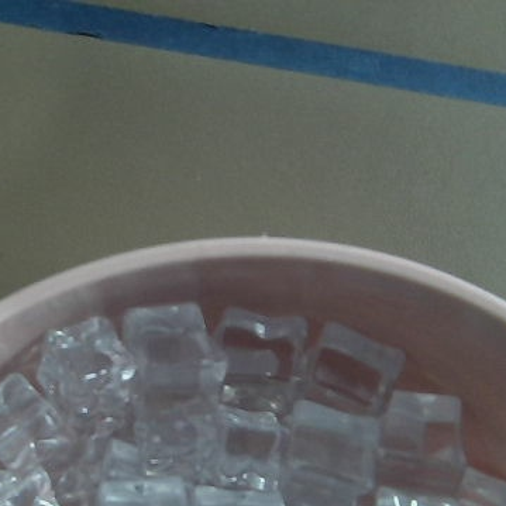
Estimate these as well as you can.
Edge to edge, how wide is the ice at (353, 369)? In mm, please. That'd be about 23 mm.
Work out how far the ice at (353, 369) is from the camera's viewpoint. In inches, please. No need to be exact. Its depth is about 7 in.
